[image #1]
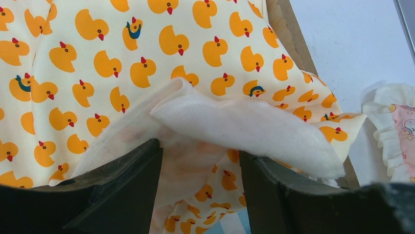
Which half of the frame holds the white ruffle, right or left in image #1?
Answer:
right
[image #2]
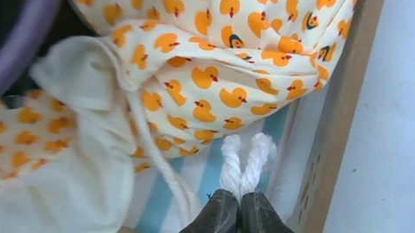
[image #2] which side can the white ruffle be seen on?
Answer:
left
